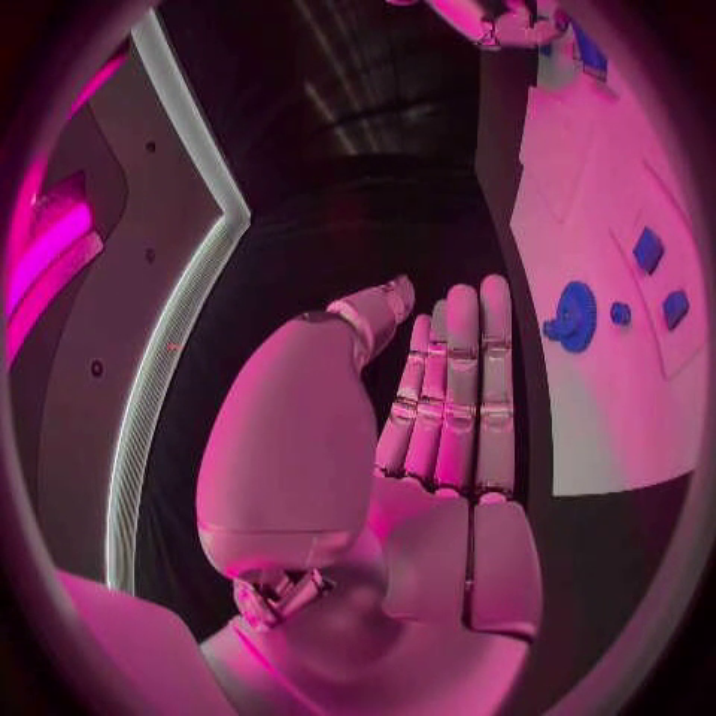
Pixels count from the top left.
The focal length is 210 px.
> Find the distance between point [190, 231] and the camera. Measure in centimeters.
116.2 centimeters
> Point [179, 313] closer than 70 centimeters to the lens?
no
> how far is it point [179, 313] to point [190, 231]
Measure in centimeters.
55.9 centimeters
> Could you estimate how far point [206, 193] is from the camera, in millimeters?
1239 millimeters
